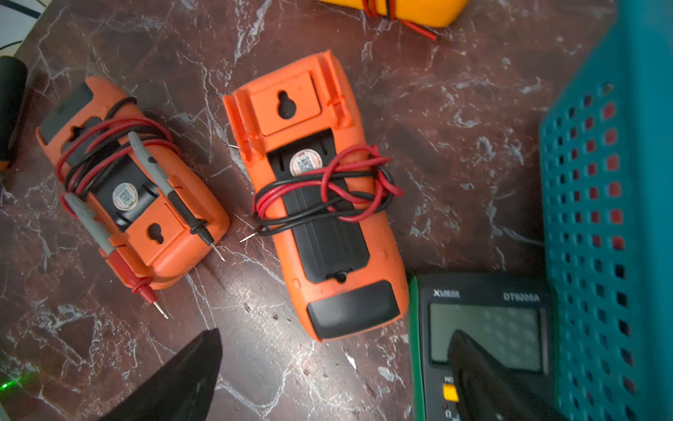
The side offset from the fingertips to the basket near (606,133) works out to 12 centimeters to the right.
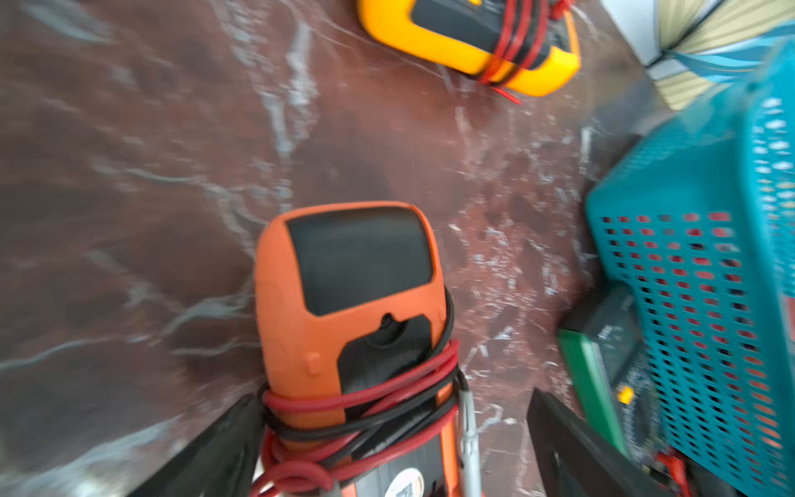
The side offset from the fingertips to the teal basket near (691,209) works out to 19 centimeters to the right.
